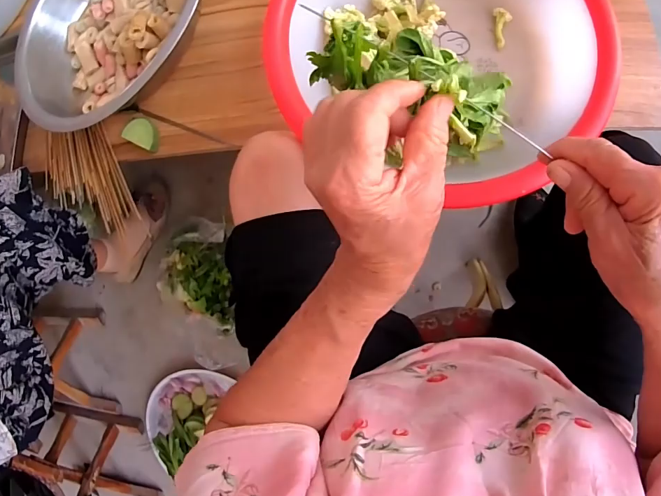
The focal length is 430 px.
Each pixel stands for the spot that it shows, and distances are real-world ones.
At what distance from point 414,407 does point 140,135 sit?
0.50 metres

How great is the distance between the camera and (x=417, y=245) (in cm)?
23.2

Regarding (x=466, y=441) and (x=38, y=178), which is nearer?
(x=466, y=441)

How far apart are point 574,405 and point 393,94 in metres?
0.27

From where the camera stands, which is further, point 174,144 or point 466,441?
point 174,144

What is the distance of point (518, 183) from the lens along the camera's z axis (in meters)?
0.36

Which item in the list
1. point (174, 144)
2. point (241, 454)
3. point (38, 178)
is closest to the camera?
point (241, 454)

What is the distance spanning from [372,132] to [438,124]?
0.134 ft

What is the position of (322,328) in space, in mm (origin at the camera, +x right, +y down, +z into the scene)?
(-6, 54, 283)

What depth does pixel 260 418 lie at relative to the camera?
11.53 inches

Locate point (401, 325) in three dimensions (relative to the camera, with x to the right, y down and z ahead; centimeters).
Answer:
(8.4, 9.4, 50.8)

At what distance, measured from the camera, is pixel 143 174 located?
34.00 inches

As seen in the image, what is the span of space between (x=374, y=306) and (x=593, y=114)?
0.939 ft

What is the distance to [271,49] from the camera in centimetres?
40.6

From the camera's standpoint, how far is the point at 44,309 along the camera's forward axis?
3.263ft

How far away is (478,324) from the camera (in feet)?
1.59

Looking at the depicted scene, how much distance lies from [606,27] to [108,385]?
1.20 m

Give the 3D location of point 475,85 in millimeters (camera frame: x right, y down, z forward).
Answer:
(103, -114, 278)

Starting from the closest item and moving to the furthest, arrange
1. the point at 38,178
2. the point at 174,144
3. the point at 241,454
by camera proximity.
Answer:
the point at 241,454 → the point at 174,144 → the point at 38,178

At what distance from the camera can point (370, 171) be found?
0.21 m

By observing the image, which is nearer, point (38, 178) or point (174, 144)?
point (174, 144)

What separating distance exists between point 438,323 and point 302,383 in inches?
10.34

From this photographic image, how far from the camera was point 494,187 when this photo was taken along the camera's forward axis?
14.22 inches
